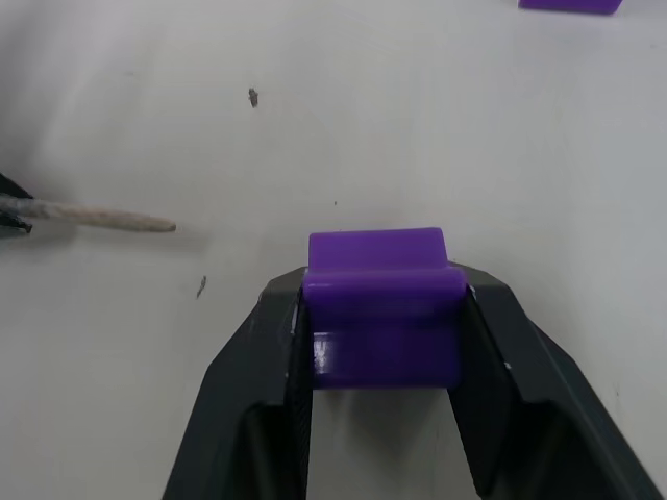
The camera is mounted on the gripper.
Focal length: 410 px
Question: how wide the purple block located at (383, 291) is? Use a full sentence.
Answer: The breadth of the purple block located at (383, 291) is about 28 millimetres.

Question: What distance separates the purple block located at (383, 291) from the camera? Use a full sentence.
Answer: From the lens, the purple block located at (383, 291) is about 76 millimetres away.

